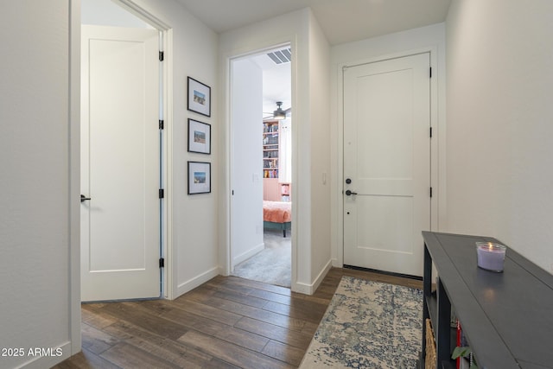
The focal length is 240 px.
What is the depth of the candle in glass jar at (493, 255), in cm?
80.8
